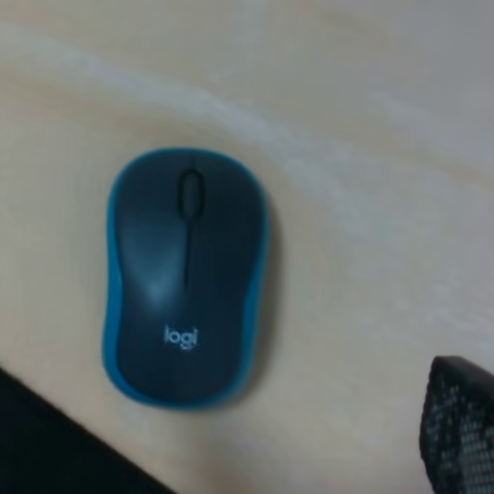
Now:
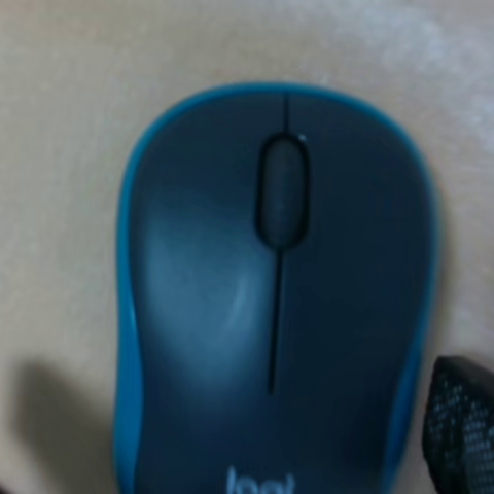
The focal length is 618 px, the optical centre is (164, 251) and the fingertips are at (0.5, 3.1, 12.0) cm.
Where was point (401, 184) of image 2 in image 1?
[245, 193]
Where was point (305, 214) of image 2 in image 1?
[200, 206]
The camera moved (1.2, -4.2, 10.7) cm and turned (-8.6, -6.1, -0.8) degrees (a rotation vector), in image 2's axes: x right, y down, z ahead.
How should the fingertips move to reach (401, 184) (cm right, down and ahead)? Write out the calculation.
In image 1: (245, 193)
Lens distortion: small
With the camera's turn undone = (245, 193) rotated by (8.6, 6.1, 0.8) degrees = (318, 97)
Shift in y = 97 − 184 = -87 px
Pixels from centre = 97 − 251 = -154 px
Depth = (focal length × move down − pixels from centre × move ahead) / shift = (618 × (-4.2) − (-154) × 10.7) / (-87) = (-2595.6 − (-1647.8)) / (-87) = -947.8 / (-87) = 10.9 cm
Right of the camera = (x − centre x) × depth / focal length = (401 − 164) × 10.9 / 618 = 4.2 cm
Down from the camera = (y − centre y) × depth / focal length = (184 − 251) × 10.9 / 618 = -1.2 cm
Offset = (right, down, depth) − fingertips = (4.2, -1.2, 10.9) − (0.5, 3.1, 12.0) = (3.7, -4.3, -1.1) cm
Would the fingertips close on that exact spot? no
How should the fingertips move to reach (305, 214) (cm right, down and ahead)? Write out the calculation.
In image 1: (200, 206)
Lens distortion: small
With the camera's turn undone = (200, 206) rotated by (8.6, 6.1, 0.8) degrees = (270, 111)
Shift in y = 111 − 214 = -103 px
Pixels from centre = 111 − 251 = -140 px
Depth = (focal length × move down − pixels from centre × move ahead) / shift = (618 × (-4.2) − (-140) × 10.7) / (-103) = (-2595.6 − (-1498)) / (-103) = -1097.6 / (-103) = 10.7 cm
Right of the camera = (x − centre x) × depth / focal length = (305 − 164) × 10.7 / 618 = 2.4 cm
Down from the camera = (y − centre y) × depth / focal length = (214 − 251) × 10.7 / 618 = -0.6 cm
Offset = (right, down, depth) − fingertips = (2.4, -0.6, 10.7) − (0.5, 3.1, 12.0) = (1.9, -3.7, -1.3) cm
Would the fingertips close on that exact spot? no
